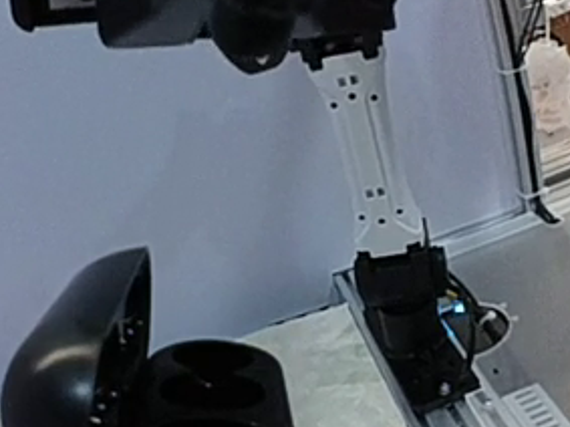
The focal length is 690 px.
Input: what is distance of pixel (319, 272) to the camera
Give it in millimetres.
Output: 907 mm
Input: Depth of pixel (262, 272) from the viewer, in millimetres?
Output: 889 mm
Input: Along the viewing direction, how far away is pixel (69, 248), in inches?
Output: 32.8 in
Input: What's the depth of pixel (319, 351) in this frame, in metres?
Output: 0.767 m
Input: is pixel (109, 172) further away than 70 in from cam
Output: No
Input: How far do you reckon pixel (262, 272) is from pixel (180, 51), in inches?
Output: 12.0 in
